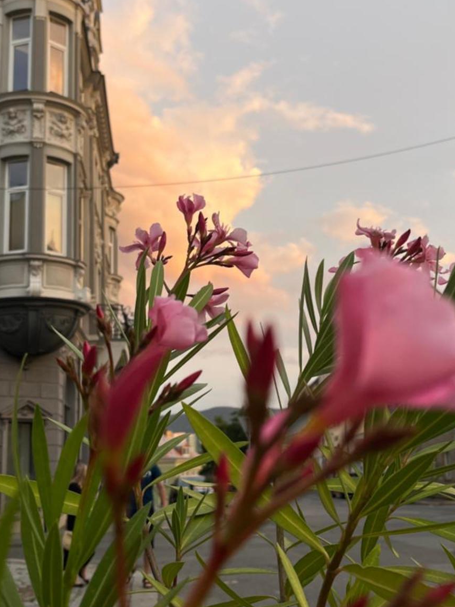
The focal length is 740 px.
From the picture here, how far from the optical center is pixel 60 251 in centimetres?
1229

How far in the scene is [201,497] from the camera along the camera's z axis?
1256 millimetres

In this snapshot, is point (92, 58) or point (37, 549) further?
point (92, 58)

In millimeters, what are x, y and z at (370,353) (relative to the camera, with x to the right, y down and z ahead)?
(46, 16, 241)

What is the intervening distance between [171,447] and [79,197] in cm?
1229

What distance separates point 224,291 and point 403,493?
0.57 meters

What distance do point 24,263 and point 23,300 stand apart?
64 cm

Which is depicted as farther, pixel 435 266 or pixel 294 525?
pixel 435 266

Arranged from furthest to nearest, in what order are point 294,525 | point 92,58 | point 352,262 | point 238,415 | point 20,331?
point 92,58
point 20,331
point 238,415
point 352,262
point 294,525

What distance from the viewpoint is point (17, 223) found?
1198 cm

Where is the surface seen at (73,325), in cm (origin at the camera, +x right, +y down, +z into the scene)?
(-249, 35, 1201)

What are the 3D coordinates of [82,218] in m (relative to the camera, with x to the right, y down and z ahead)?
(-2.91, -1.72, 14.89)

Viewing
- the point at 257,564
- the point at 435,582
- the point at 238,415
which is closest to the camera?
the point at 435,582

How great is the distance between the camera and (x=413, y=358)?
235 mm

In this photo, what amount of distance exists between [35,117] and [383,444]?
1260 centimetres

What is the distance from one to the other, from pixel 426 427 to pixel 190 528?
613 mm

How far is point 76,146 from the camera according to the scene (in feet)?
41.3

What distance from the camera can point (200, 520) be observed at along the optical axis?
4.01 ft

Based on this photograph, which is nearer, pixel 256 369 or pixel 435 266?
pixel 256 369

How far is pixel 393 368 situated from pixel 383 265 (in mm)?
34

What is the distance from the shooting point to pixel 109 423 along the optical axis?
0.29m

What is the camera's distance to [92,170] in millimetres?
16677

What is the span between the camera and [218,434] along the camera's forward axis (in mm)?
731
